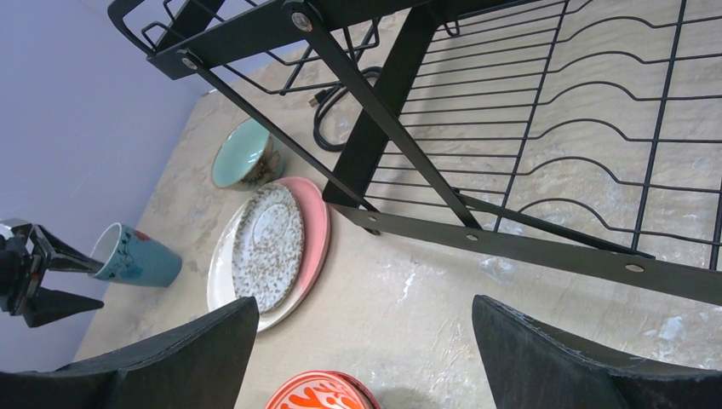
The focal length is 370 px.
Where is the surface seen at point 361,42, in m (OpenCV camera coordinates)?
(-0.010, -0.261, 0.576)

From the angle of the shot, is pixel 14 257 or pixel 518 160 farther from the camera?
pixel 14 257

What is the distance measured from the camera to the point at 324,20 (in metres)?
0.125

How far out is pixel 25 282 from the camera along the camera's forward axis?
443 mm

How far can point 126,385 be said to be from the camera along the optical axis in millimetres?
65

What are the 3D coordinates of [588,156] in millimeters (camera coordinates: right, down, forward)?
(168, -40, 278)

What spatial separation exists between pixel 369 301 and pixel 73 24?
83.7cm

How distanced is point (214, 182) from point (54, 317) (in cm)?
26.9

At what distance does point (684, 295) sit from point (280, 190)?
41.5 cm

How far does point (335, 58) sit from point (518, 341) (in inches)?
4.47

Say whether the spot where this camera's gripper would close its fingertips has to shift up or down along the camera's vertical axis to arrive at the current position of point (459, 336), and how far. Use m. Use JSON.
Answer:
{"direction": "down", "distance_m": 0.065}

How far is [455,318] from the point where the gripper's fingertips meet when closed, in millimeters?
178

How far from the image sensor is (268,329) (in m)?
0.414

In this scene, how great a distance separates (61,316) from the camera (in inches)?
19.16

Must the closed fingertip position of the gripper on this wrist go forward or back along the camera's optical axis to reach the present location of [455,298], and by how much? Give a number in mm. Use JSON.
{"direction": "forward", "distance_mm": 161}

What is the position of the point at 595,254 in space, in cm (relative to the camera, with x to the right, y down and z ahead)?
(12.5, 2.5, 20.1)

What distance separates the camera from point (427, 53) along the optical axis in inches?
18.50

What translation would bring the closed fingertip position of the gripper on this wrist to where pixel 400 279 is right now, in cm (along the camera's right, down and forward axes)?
(3.3, 2.9, 20.0)

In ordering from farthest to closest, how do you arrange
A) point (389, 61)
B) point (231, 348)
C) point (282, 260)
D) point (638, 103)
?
point (282, 260) → point (389, 61) → point (638, 103) → point (231, 348)

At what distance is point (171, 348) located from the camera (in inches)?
3.31

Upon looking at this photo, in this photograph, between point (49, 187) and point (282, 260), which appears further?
point (49, 187)

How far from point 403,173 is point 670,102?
22.9 cm

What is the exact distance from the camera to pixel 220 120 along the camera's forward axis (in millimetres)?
768

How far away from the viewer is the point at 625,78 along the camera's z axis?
0.286 meters

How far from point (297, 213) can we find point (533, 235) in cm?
27.0

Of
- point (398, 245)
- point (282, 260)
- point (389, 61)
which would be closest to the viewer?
point (398, 245)

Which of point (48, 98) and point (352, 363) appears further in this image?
point (48, 98)
